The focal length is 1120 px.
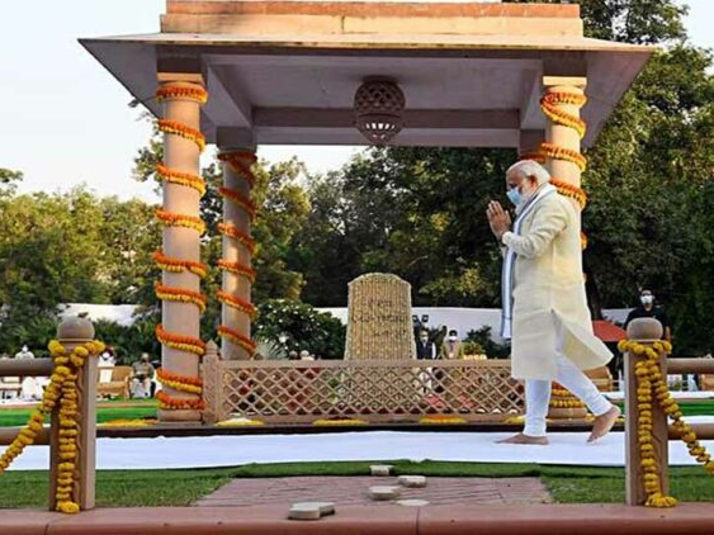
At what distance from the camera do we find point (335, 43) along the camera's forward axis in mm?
10335

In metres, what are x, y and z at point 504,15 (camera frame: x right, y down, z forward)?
(1.42, -2.44, 10.83)

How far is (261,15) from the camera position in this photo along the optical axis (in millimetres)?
10899

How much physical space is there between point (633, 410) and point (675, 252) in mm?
25182

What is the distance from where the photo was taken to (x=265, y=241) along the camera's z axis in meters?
36.8

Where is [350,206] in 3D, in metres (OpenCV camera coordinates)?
(-0.27, -2.59, 47.03)

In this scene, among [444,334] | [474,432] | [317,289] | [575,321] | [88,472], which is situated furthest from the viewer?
[317,289]

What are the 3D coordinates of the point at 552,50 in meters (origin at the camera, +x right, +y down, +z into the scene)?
(1.83, -2.03, 10.46)

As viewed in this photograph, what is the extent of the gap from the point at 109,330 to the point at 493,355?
449 inches

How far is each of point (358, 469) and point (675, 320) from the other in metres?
26.5

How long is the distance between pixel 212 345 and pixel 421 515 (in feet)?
20.9

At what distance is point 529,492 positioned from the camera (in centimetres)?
570

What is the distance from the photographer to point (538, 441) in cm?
829

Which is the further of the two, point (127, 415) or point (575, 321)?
point (127, 415)

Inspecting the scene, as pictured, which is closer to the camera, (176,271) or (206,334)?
(176,271)

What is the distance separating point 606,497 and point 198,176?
6.22m

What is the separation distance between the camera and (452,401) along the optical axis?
1104cm

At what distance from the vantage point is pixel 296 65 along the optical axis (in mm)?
11230

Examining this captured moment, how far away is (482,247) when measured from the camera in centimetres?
2939

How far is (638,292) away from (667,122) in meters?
4.87

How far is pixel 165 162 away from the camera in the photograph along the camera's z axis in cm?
1070

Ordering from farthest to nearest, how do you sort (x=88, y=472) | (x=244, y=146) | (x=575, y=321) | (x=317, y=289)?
1. (x=317, y=289)
2. (x=244, y=146)
3. (x=575, y=321)
4. (x=88, y=472)
